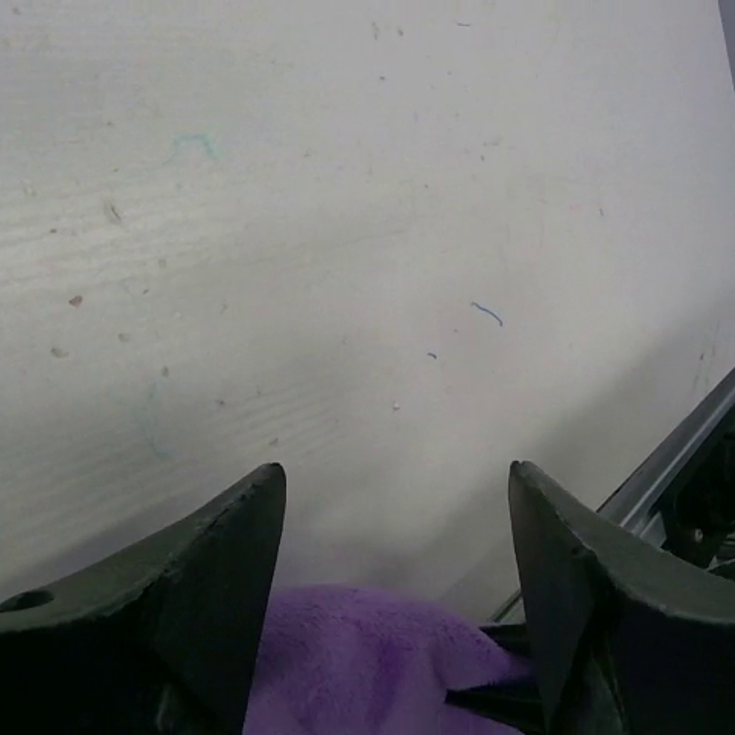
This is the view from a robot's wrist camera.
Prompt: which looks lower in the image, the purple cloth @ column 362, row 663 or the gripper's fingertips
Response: the purple cloth @ column 362, row 663

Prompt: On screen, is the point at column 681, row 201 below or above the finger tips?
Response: above

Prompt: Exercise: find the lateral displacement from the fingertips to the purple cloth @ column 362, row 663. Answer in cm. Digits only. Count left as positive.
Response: 1.2

